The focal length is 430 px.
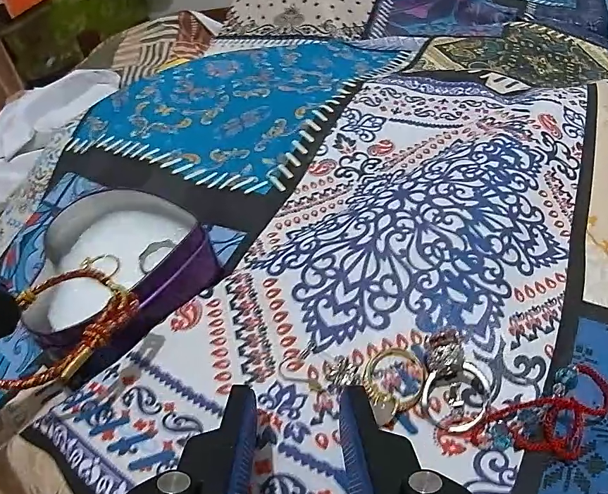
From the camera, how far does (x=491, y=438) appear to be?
108 millimetres

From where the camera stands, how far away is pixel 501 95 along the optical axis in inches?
10.94

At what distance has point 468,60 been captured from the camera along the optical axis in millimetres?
363

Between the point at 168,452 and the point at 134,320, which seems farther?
the point at 134,320

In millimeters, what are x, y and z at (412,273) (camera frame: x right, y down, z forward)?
(39, 9, 154)

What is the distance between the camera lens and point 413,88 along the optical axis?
295mm

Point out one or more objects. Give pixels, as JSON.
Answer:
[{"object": "red string bracelet", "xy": [551, 416]}]

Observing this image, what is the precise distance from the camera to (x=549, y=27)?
0.385m

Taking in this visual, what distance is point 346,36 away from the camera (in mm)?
510

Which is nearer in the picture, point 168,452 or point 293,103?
point 168,452

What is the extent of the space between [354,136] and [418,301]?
0.516 feet

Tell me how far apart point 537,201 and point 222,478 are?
6.40 inches

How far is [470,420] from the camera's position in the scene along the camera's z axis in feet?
0.373

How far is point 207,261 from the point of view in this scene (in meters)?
0.208

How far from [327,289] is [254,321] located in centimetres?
2.9

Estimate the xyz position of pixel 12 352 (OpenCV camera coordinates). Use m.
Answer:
(-0.170, 0.057, 0.207)

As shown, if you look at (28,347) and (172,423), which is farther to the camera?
(28,347)

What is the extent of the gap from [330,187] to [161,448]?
0.178 m
